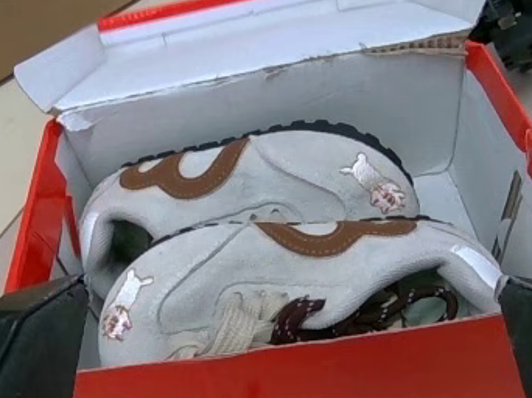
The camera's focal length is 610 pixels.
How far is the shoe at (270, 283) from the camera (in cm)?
23.0
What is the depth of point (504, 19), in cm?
30.7
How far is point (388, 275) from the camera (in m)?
0.216
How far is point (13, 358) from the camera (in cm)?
7.1
